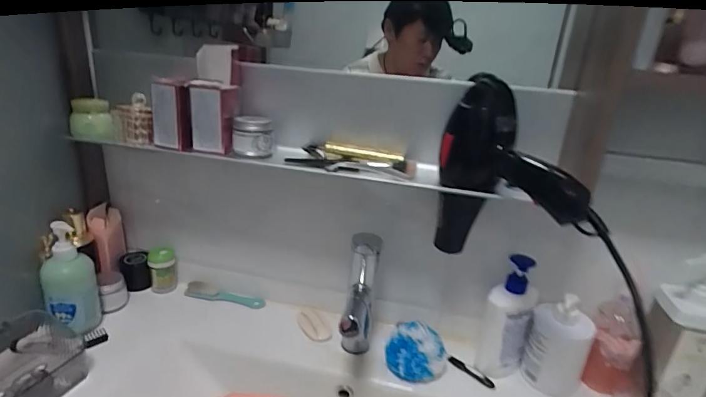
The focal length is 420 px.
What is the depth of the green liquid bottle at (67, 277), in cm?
65.3
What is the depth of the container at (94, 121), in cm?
62.8
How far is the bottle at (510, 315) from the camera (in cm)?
64.2
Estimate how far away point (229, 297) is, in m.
0.786
